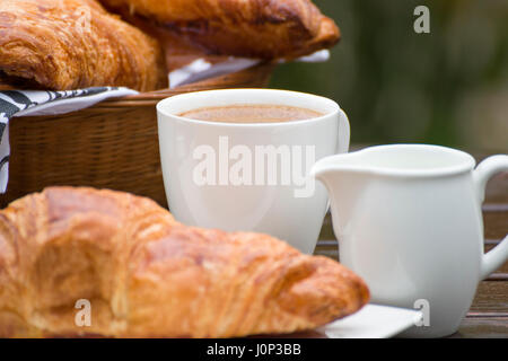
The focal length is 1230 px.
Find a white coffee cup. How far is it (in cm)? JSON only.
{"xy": [234, 155], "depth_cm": 54.9}
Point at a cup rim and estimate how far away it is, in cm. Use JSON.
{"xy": [245, 124], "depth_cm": 54.8}
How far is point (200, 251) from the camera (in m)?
0.483
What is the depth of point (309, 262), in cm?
48.8
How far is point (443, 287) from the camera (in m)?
0.517
